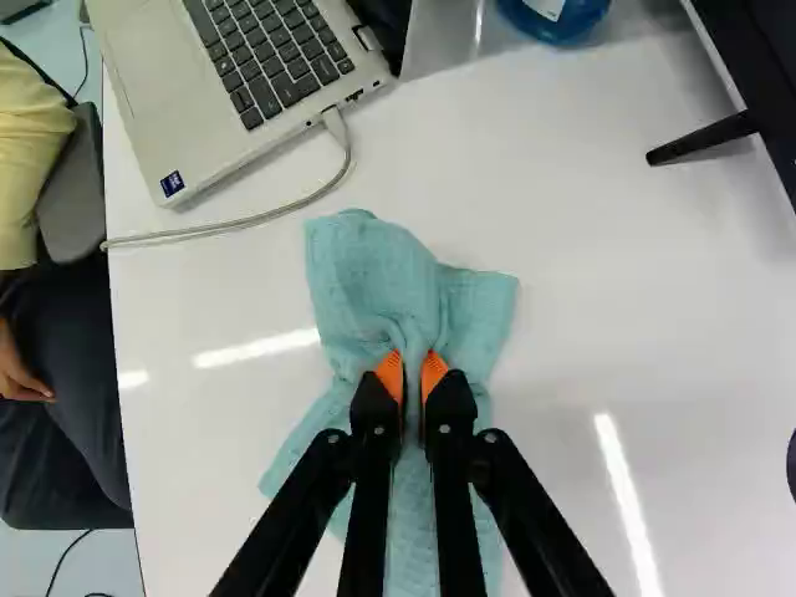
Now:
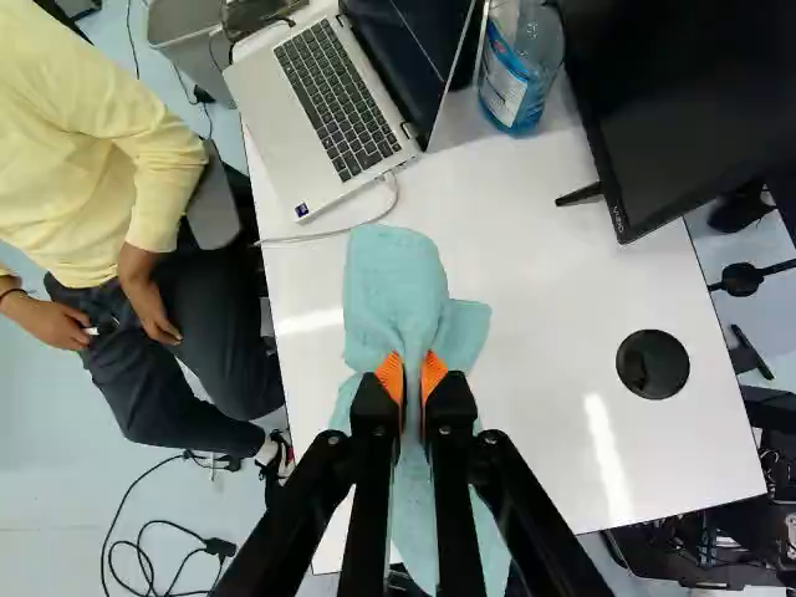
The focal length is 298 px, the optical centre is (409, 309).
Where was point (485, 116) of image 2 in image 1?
[505, 14]
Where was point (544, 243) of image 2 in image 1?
[633, 233]
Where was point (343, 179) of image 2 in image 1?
[249, 126]
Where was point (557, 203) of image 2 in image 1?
[652, 160]
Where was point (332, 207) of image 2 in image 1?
[231, 177]
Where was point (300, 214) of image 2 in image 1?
[169, 191]
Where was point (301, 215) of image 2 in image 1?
[171, 194]
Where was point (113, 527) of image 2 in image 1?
out of view
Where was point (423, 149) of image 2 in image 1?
[394, 71]
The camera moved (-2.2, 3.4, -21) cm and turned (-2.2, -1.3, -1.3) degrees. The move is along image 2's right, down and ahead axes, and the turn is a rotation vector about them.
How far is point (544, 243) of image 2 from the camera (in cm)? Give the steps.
Same point in image 1: (633, 233)
Lens distortion: small
With the camera's turn undone = (633, 233) rotated by (2.2, 1.3, 1.3) degrees = (648, 225)
Shift in x = 648 − 544 = 104 px
Pixels from centre = 648 − 409 = 239 px
Depth = (focal length × move right − pixels from centre × move ahead) / shift = (298 × (-2.2) − 239 × (-21)) / 104 = (-655.6 − (-5019)) / 104 = 4363.4 / 104 = 42.0 cm
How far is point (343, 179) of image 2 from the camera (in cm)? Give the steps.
Same point in image 1: (249, 126)
Lens distortion: small
With the camera's turn undone = (249, 126) rotated by (2.2, 1.3, 1.3) degrees = (258, 109)
Shift in x = 258 − 343 = -85 px
Pixels from centre = 258 − 409 = -151 px
Depth = (focal length × move right − pixels from centre × move ahead) / shift = (298 × (-2.2) − (-151) × (-21)) / (-85) = (-655.6 − 3171) / (-85) = -3826.6 / (-85) = 45.0 cm
